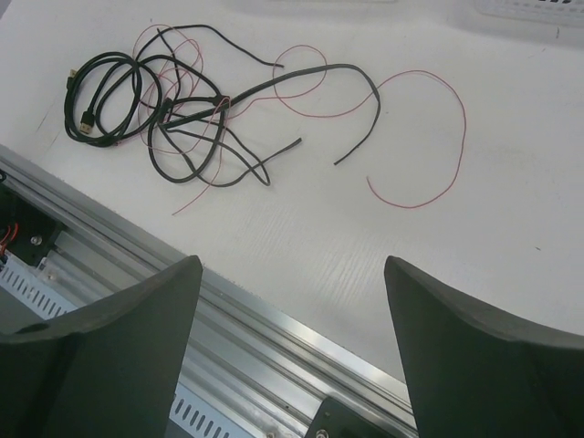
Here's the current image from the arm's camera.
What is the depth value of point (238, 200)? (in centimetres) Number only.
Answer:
43.6
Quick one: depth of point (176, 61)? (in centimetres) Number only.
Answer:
49.4
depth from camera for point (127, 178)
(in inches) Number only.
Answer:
18.9
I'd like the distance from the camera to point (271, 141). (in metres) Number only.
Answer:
0.441
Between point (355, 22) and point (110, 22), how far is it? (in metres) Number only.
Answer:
0.377
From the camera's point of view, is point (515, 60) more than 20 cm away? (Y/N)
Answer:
Y.
